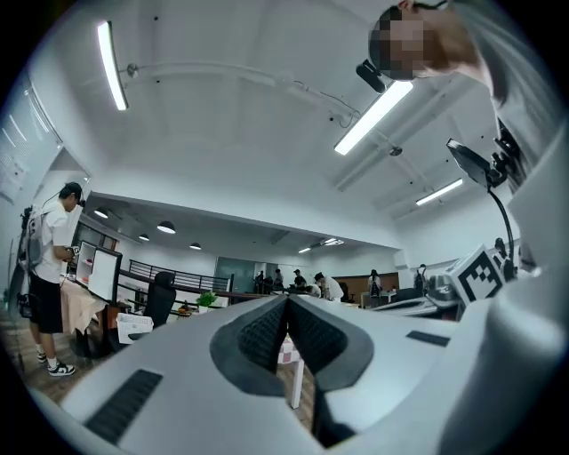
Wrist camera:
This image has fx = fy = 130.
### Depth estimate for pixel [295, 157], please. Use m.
2.72

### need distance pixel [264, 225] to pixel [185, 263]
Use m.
5.83

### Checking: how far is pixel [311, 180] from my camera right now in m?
2.90

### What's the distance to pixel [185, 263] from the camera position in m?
5.57

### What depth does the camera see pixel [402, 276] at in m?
3.37

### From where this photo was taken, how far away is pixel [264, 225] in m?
2.29

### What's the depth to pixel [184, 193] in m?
1.85

